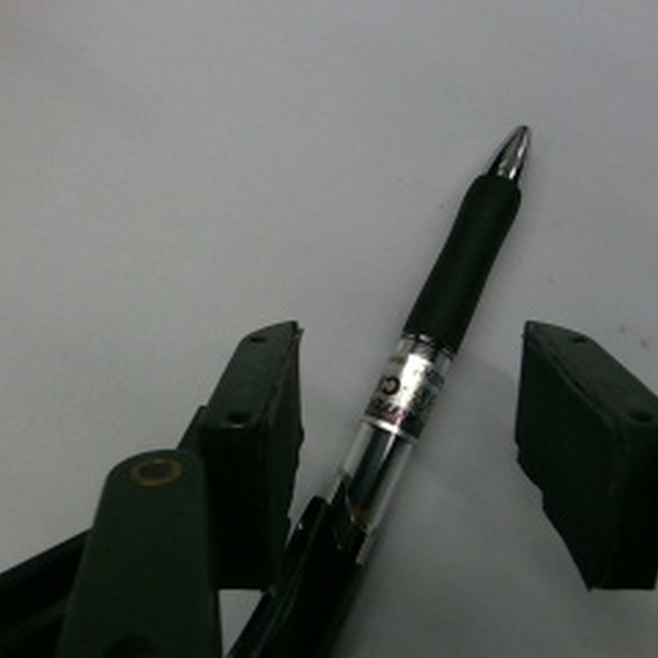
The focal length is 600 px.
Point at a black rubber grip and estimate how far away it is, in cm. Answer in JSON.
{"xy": [445, 305], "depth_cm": 12.0}
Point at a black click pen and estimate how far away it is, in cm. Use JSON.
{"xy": [297, 620], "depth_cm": 9.0}
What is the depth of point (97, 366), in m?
0.129
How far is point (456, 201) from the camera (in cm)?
13.5
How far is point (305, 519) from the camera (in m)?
0.097
